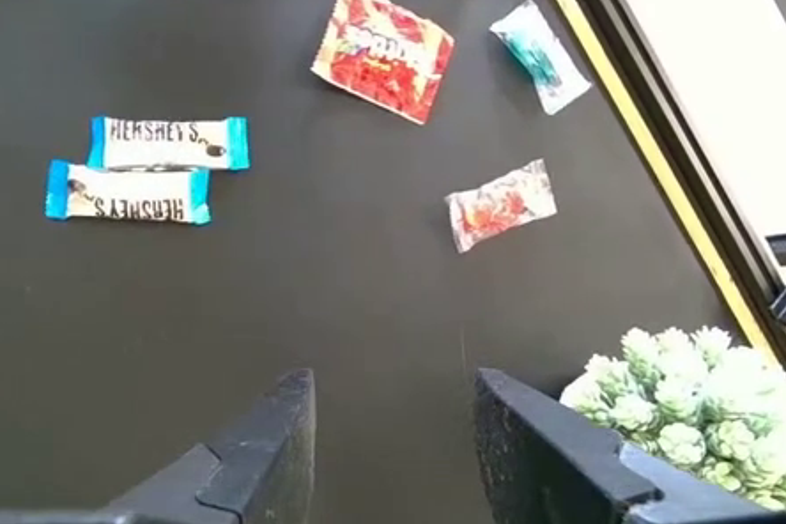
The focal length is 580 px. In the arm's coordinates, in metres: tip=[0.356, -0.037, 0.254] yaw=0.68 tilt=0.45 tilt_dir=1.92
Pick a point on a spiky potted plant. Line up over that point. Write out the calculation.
Spiky potted plant: at (691, 418)
Going straight down, the gripper lands at: (301, 349)
Error right in the picture ~ 0.193 m
Error up in the picture ~ -0.034 m
Picture right, in the arm's axes = (cos(yaw), sin(yaw)) = (cos(0.68), sin(0.68)) = (0.778, 0.629)
Picture up, in the arm's axes = (-sin(yaw), cos(yaw)) = (-0.629, 0.778)
Move = error right * picture right + error up * picture up = 0.193 * (0.778, 0.629) + (-0.034) * (-0.629, 0.778) = (0.172, 0.095) m
Target = tip + move = (0.356, -0.037) + (0.172, 0.095) = (0.528, 0.058) m
Length of the move = sqrt(0.172**2 + 0.095**2) = 0.196 m
Lined up before the move (within 0.02 m)? 0.196 >= 0.02, so no
